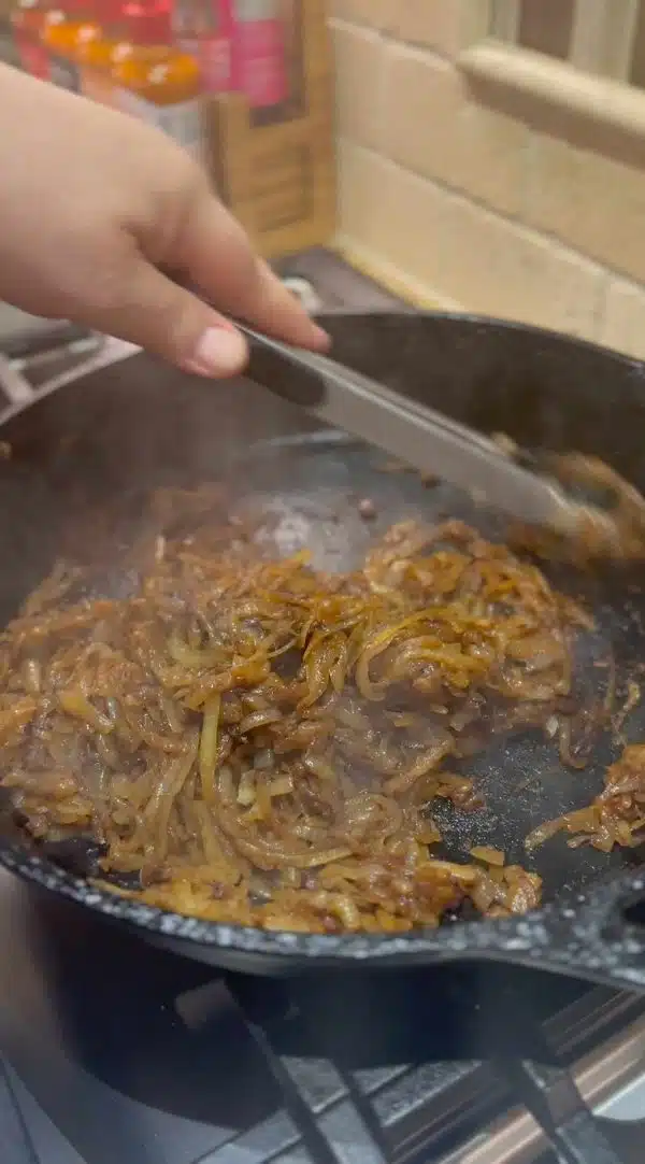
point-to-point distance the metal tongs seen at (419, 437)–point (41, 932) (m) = 0.26
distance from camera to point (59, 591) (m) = 0.76
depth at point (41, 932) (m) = 0.62
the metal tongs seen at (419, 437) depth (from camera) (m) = 0.68
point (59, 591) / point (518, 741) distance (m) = 0.24
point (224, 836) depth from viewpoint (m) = 0.64
